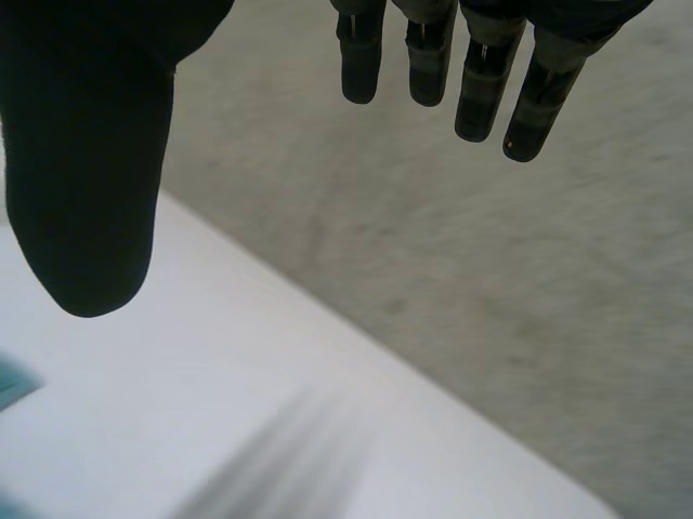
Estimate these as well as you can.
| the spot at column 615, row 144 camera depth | 56.9 centimeters. |
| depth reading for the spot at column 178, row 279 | 58.3 centimeters. |
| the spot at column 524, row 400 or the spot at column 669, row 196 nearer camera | The spot at column 669, row 196. |
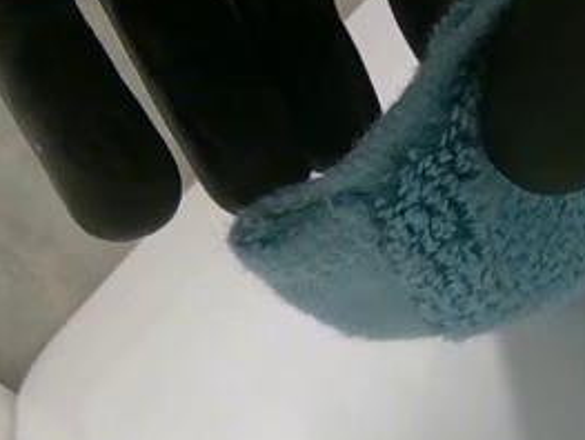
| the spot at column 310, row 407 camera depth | 37.6 centimeters. |
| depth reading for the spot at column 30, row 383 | 70.1 centimeters. |
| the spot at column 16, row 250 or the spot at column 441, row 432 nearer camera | The spot at column 441, row 432. |
